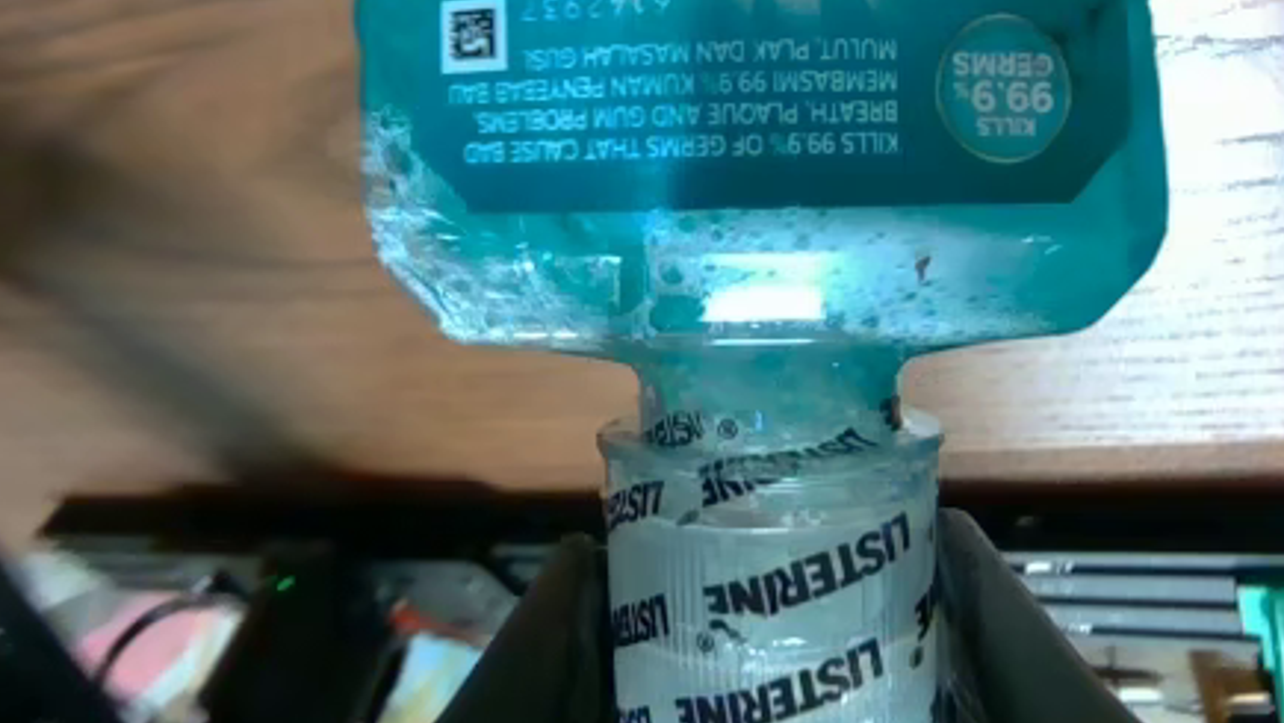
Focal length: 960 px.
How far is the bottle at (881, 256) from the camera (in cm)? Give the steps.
Physical span ~ 5.8 cm
Opposite edges: (382, 256), (1152, 256)
Span in the image = 1152 - 382 = 770 px
Distance = focal length * physical span / span in the image = 960 * 5.8 / 770 = 7.2 cm
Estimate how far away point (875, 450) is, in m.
0.07
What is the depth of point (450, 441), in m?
0.35
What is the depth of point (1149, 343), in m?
0.23
